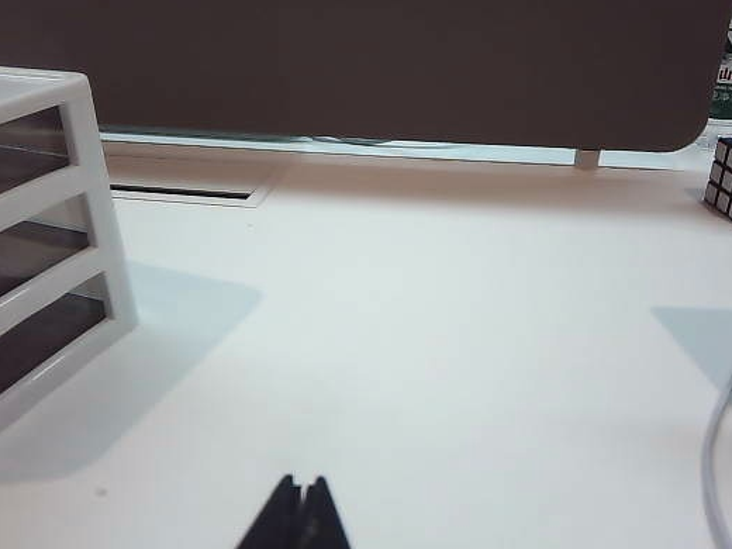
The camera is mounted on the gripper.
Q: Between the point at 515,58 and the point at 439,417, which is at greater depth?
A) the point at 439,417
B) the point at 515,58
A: B
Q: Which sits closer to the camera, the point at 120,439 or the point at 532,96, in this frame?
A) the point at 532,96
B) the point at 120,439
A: B
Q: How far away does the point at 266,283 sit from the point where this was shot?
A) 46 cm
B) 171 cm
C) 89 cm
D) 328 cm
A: A
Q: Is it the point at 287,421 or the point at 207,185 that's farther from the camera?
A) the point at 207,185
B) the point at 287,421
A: A
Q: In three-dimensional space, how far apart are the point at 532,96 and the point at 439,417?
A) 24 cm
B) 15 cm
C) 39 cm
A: C
